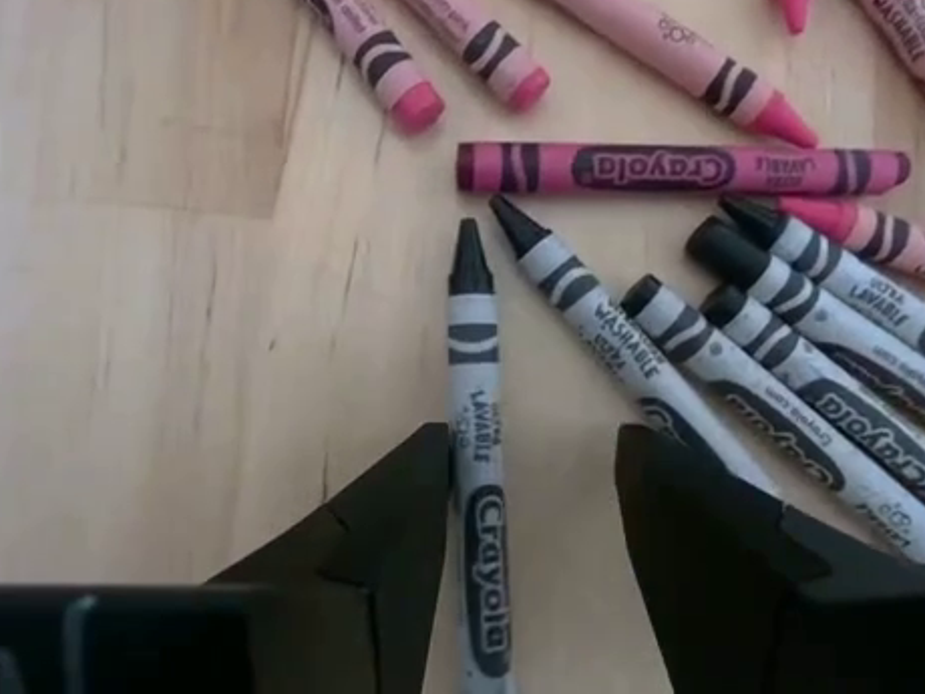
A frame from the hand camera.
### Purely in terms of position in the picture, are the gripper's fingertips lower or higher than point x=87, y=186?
The gripper's fingertips are lower in the picture.

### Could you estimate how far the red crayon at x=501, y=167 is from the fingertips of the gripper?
The fingertips are 0.047 metres from the red crayon at x=501, y=167.

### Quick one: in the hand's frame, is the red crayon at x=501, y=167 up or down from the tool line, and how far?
In the end effector's frame, the vertical correction needed to align with the red crayon at x=501, y=167 is 0.043 metres up.

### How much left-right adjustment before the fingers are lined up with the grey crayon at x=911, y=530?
Should be 0.060 metres right.

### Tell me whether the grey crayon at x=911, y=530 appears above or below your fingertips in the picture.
The grey crayon at x=911, y=530 appears below the fingertips in the picture.

